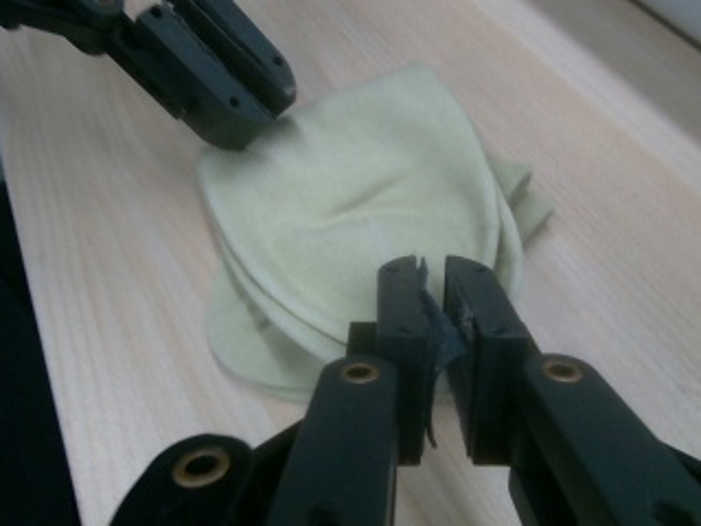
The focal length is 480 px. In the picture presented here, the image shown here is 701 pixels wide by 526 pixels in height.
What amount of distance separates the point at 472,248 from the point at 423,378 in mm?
48

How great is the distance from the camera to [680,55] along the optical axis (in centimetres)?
16.3

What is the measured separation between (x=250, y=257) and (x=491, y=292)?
0.238 feet

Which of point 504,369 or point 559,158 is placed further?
point 559,158

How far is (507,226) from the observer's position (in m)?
0.116

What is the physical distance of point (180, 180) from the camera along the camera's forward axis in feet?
0.569

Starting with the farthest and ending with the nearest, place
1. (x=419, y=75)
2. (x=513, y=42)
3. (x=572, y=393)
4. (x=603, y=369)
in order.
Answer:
(x=513, y=42), (x=419, y=75), (x=603, y=369), (x=572, y=393)

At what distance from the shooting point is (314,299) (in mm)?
120

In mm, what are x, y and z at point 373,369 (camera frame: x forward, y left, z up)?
(68, -3, -15)

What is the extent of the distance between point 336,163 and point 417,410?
0.287 ft

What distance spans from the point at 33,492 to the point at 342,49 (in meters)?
0.236

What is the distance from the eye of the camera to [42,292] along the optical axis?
6.29 inches

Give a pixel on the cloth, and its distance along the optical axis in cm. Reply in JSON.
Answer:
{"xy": [362, 220], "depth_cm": 12.8}

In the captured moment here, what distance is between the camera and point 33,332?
0.271m

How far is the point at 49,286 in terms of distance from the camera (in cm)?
16.0

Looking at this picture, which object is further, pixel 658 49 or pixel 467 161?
pixel 658 49

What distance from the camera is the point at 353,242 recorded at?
0.410 ft

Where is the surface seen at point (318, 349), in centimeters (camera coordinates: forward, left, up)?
(11.0, 0.7, -2.0)
